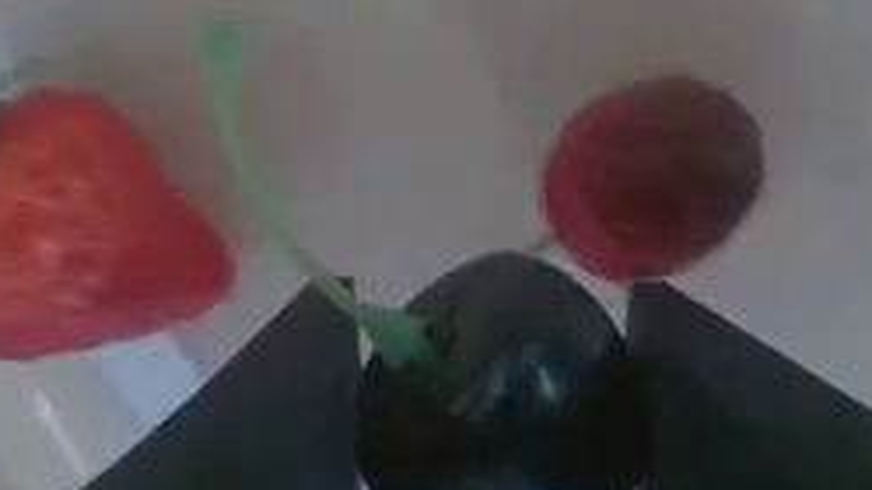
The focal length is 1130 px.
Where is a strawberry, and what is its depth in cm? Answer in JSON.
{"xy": [78, 222], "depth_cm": 12.7}
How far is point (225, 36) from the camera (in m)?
0.135
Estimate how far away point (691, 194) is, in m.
0.123
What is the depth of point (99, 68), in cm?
13.9
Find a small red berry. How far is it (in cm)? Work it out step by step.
Location: (653, 176)
Opposite edges: (583, 106), (719, 242)
Size in pixels = √((719 − 583)² + (242 − 106)²) = 192 px
Real size ≈ 2.1 cm
Distance from the camera = focal length × real size ÷ size in pixels = 1130 × 2.1 ÷ 192 = 12.4 cm
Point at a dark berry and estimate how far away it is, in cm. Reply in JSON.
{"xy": [495, 449], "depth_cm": 9.0}
